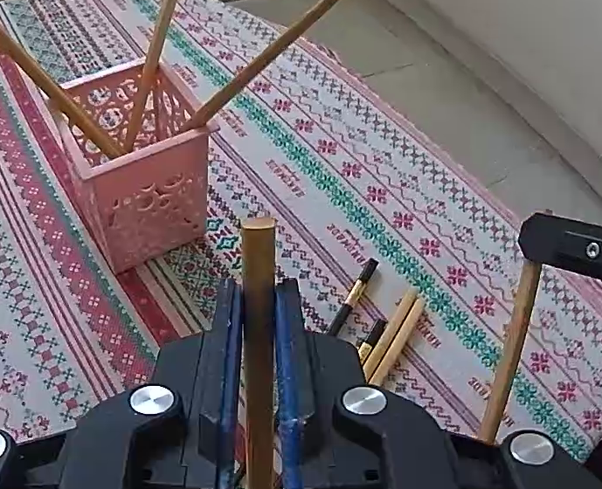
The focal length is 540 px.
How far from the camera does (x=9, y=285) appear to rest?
0.31 m

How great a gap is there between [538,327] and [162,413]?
13.23 inches

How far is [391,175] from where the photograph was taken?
41.6cm

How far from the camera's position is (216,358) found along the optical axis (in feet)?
0.30

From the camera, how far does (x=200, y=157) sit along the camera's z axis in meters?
0.29

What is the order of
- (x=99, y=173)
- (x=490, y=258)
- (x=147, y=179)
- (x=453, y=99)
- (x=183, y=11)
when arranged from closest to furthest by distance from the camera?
(x=99, y=173)
(x=147, y=179)
(x=490, y=258)
(x=183, y=11)
(x=453, y=99)

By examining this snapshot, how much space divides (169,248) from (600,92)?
0.70m

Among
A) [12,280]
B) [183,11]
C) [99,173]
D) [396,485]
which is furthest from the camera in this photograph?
[183,11]

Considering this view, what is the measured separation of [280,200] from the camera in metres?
0.39

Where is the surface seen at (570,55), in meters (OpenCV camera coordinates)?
(0.432, -0.281, 0.736)

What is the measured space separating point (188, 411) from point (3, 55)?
47.2 centimetres

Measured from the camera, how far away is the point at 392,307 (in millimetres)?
348

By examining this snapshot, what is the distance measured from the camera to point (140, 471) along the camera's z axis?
0.07 metres

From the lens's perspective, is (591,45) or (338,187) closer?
(338,187)

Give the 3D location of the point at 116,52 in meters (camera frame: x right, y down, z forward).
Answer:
(-0.170, -0.174, 0.453)

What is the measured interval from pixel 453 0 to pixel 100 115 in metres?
0.81

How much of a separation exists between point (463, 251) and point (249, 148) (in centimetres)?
18.0

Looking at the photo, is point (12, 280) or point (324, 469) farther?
point (12, 280)

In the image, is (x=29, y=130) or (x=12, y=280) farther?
(x=29, y=130)

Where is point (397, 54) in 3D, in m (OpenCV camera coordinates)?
(0.189, -0.360, 0.980)

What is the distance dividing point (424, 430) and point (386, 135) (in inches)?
15.31

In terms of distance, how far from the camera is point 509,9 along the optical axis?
0.80m

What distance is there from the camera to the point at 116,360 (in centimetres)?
29.7
